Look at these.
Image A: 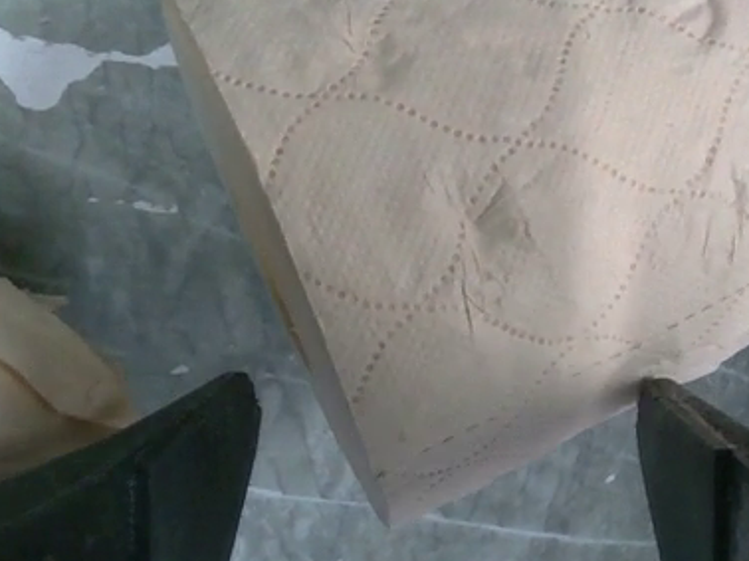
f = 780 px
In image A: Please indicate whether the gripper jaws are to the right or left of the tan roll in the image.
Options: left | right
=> left
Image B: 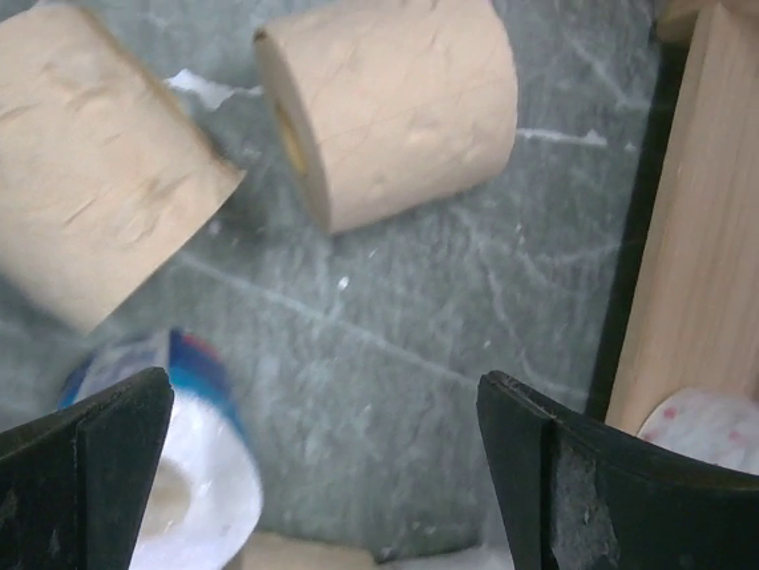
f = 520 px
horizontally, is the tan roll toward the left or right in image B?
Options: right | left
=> left
